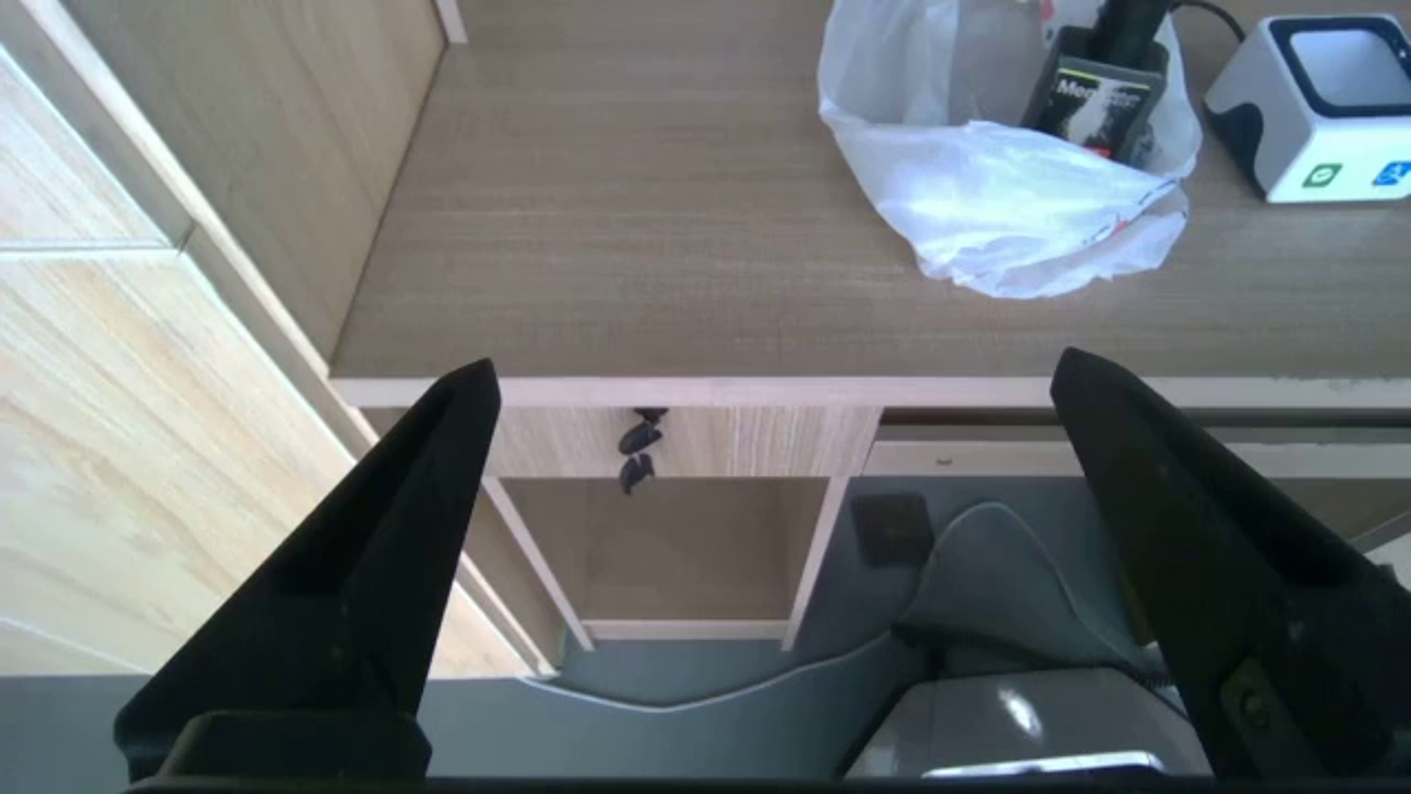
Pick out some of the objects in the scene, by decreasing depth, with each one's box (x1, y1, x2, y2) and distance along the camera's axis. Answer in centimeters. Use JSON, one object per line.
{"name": "wooden drawer", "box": [485, 476, 847, 651], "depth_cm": 98.9}
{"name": "wooden drawer", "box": [366, 406, 880, 479], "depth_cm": 49.1}
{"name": "white plastic bag", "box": [818, 0, 1202, 298], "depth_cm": 48.7}
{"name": "black bottle", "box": [1023, 0, 1171, 163], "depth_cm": 41.0}

